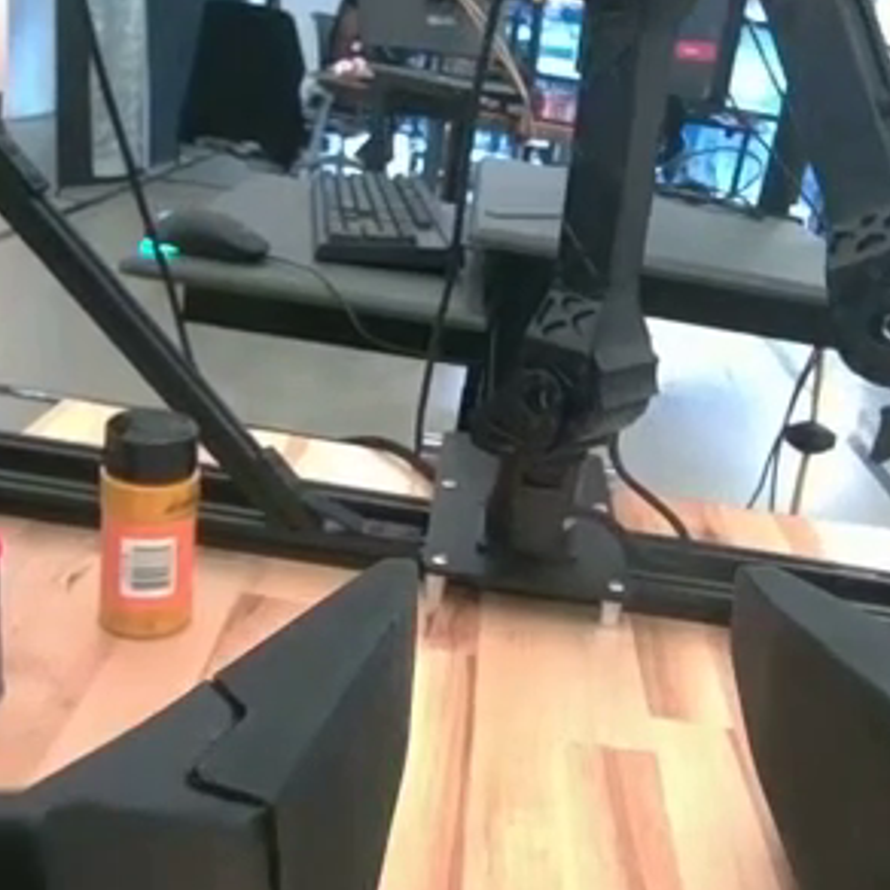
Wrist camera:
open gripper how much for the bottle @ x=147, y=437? Probably around 4.5 centimeters.
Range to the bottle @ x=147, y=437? Roughly 47.8 centimeters.
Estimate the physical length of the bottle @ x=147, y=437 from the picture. My estimate is 11.6 centimeters.
